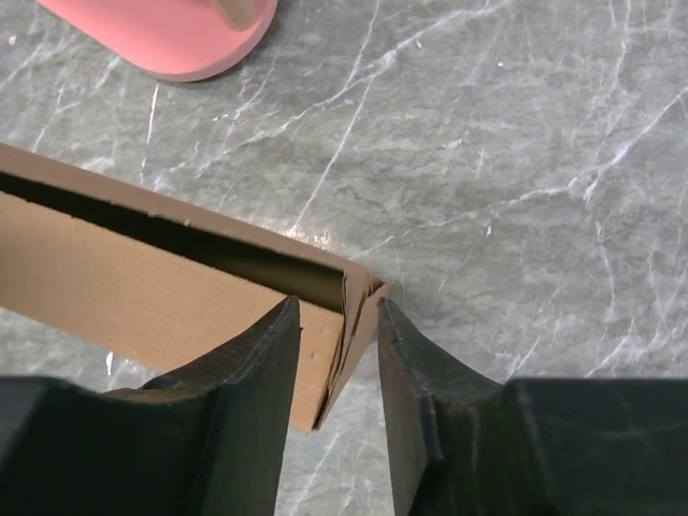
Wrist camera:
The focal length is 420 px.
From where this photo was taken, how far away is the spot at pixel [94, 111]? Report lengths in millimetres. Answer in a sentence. The camera is separated from the spot at pixel [94, 111] by 434 mm.
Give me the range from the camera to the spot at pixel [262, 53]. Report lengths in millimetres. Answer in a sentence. The range from the camera to the spot at pixel [262, 53] is 414 mm.
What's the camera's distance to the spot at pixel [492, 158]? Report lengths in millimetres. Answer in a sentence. Along the camera's viewing axis, the spot at pixel [492, 158] is 375 mm out.
